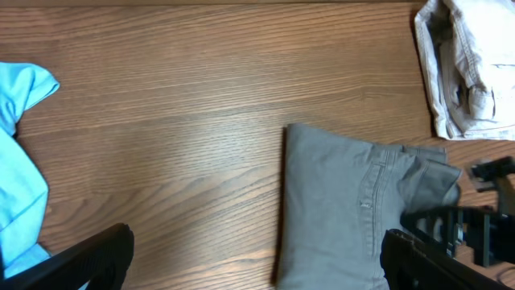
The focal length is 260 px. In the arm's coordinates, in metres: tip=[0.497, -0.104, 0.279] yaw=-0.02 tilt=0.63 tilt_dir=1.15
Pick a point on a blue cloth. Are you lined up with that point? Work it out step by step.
Blue cloth: pixel (29, 84)
Going straight down, the gripper lands at: (201, 191)
Error right in the picture ≈ -0.213 m
Error up in the picture ≈ 0.133 m
Picture right, in the arm's axes = (cos(yaw), sin(yaw)) = (cos(-0.02), sin(-0.02)) = (1.000, -0.020)
Picture up, in the arm's axes = (-sin(yaw), cos(yaw)) = (0.020, 1.000)
Move = error right × picture right + error up × picture up = -0.213 × (1.000, -0.020) + 0.133 × (0.020, 1.000) = (-0.210, 0.137) m
Goal = tip + move = (0.497, -0.104) + (-0.210, 0.137) = (0.287, 0.033) m
Length of the move = √((-0.210)² + 0.137²) = 0.251 m
Lined up (within 0.02 m)? 0.251 ≥ 0.02, so no
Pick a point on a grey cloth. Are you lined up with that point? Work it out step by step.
Grey cloth: pixel (358, 181)
Going straight down, the gripper lands at: (201, 191)
Error right in the picture ≈ 0.238 m
Error up in the picture ≈ 0.015 m
Picture right, in the arm's axes = (cos(yaw), sin(yaw)) = (cos(-0.02), sin(-0.02)) = (1.000, -0.020)
Picture up, in the arm's axes = (-sin(yaw), cos(yaw)) = (0.020, 1.000)
Move = error right × picture right + error up × picture up = 0.238 × (1.000, -0.020) + 0.015 × (0.020, 1.000) = (0.238, 0.010) m
Goal = tip + move = (0.497, -0.104) + (0.238, 0.010) = (0.735, -0.094) m
Length of the move = √(0.238² + 0.010²) = 0.238 m
Lined up (within 0.02 m)? 0.238 ≥ 0.02, so no
